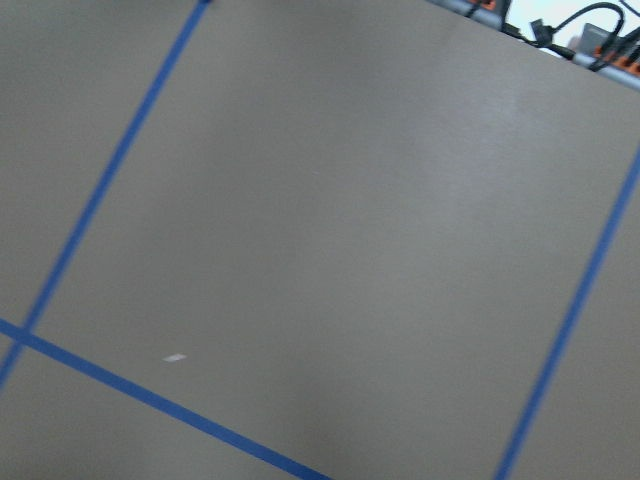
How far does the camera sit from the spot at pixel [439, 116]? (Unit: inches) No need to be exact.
15in.
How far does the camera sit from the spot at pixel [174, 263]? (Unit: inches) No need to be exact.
15in.
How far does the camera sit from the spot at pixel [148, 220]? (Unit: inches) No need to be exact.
15in.
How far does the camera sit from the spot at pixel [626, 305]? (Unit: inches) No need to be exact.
15in.
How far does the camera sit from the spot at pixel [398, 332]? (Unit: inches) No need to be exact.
15in.
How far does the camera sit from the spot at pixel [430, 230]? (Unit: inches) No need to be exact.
15in.
